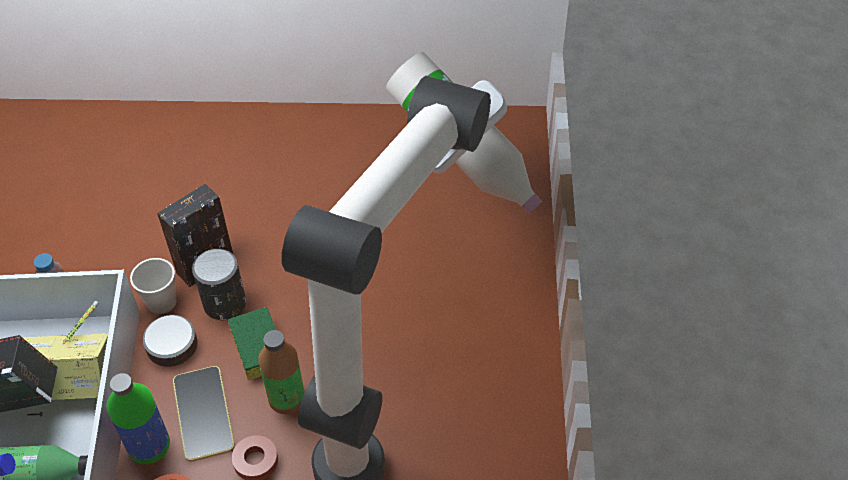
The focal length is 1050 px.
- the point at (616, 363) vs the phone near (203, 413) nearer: the phone near (203, 413)
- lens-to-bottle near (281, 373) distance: 159 cm
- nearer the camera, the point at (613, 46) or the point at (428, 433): the point at (428, 433)
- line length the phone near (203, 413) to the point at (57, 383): 23 cm
